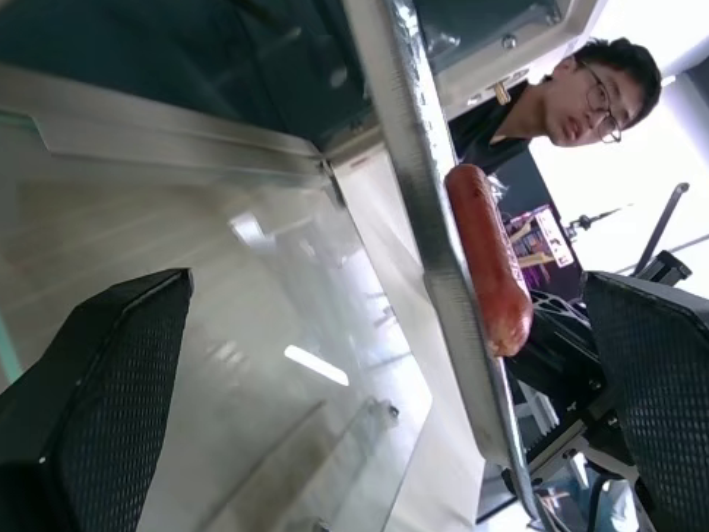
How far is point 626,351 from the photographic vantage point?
8.9 centimetres

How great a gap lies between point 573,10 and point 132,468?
31.4 centimetres

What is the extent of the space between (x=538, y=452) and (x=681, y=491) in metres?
0.173

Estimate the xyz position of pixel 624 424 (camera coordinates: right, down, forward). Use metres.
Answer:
(0.040, 0.024, 0.087)

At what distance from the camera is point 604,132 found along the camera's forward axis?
0.992 metres

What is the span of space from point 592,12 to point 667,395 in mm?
277

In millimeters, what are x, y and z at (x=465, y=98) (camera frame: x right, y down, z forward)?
(66, -100, 343)

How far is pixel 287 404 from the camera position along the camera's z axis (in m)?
0.243

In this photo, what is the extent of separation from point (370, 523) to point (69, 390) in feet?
0.784

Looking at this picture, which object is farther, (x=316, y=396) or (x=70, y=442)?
(x=316, y=396)

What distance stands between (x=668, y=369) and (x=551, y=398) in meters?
0.169

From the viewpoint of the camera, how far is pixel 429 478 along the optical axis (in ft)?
1.182

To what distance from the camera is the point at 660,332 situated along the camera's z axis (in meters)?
0.081

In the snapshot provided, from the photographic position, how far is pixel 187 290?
0.101 m

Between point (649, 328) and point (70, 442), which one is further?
point (649, 328)

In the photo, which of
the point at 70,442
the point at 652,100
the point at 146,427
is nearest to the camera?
the point at 70,442

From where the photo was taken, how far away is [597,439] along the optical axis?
22.4 centimetres

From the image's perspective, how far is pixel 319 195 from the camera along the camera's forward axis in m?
0.356

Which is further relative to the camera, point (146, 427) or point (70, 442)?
point (146, 427)

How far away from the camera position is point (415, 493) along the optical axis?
1.093 ft

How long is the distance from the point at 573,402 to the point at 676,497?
0.554ft

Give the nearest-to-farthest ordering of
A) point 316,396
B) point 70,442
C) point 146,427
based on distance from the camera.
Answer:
point 70,442 → point 146,427 → point 316,396

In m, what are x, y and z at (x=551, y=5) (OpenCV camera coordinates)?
(0.106, -0.141, 0.305)
